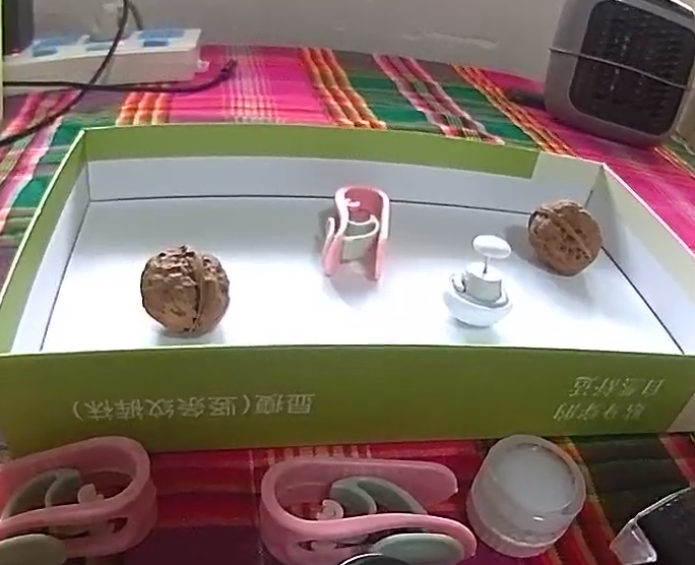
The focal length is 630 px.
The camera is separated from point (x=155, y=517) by 5.3 inches.
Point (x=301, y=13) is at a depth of 23.7 inches.
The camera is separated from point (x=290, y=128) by 10.2 inches.
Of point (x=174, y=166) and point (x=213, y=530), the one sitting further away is point (x=174, y=166).
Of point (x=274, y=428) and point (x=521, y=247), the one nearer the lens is point (x=274, y=428).
